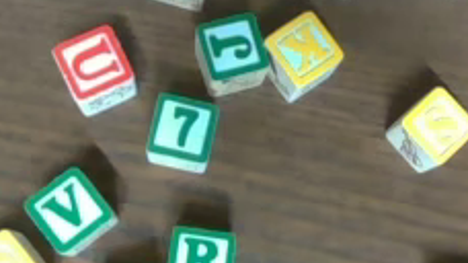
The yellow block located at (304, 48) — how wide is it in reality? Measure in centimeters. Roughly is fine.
Close to 3 cm.
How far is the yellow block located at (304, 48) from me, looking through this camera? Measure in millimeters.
Roughly 332 mm from the viewpoint.
